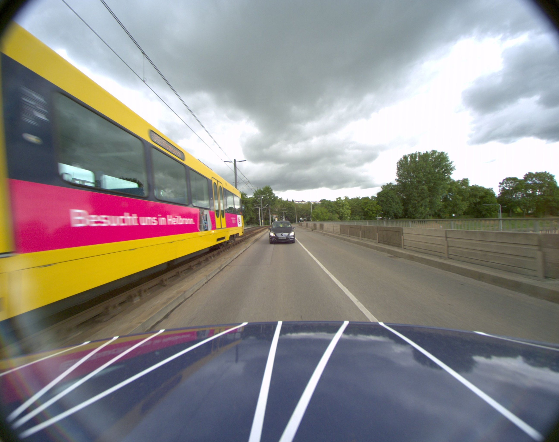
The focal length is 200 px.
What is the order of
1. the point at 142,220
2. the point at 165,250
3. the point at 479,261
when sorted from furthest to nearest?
the point at 479,261
the point at 165,250
the point at 142,220

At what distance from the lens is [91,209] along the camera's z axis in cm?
267

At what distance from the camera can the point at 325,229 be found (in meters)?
22.2

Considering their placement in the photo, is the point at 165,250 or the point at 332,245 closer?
the point at 165,250

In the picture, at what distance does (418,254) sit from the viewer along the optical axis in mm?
7168

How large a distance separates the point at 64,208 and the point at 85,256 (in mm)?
633

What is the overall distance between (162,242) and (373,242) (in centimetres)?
996

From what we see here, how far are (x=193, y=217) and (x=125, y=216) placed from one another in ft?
8.32

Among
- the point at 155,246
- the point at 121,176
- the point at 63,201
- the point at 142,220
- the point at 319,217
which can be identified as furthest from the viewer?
the point at 319,217

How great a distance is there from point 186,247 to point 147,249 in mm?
1511

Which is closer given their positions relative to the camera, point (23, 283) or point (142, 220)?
point (23, 283)

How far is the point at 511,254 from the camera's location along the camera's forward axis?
4.26 m

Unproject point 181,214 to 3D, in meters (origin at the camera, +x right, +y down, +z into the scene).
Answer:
(-2.57, -0.22, 5.06)

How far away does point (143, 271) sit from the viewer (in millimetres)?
3628

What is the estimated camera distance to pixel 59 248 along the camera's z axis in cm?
223

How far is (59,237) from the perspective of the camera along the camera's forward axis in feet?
7.36

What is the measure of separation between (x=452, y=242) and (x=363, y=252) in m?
4.41

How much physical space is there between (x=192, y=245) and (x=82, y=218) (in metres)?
3.10

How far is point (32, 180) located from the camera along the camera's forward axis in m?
2.05

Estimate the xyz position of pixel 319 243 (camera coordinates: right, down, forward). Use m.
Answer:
(2.80, 1.49, 14.08)

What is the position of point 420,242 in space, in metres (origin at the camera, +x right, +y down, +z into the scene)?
(5.00, 0.70, 7.03)

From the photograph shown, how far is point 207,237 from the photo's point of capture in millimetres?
6715
